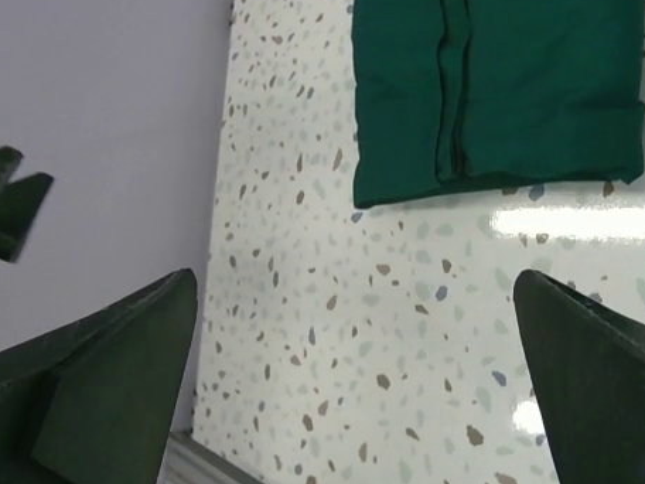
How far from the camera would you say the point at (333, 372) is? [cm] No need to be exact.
63 cm

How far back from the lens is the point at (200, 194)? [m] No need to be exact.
0.93 m

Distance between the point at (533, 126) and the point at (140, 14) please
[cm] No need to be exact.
69 cm

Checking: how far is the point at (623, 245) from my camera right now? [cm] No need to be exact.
40 cm

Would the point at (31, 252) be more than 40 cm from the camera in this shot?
Yes

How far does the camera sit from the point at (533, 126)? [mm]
388 mm

